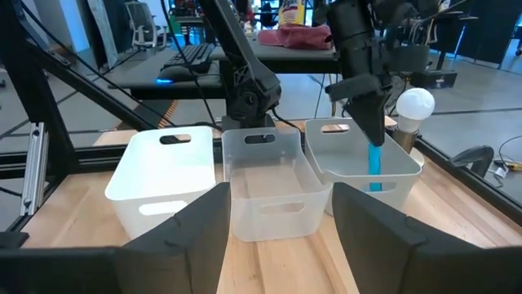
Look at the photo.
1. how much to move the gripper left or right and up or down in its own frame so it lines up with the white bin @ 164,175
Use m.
Move 0.184m left and 0.161m down.
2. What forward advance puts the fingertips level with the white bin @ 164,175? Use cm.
34.0cm in the pointing direction.
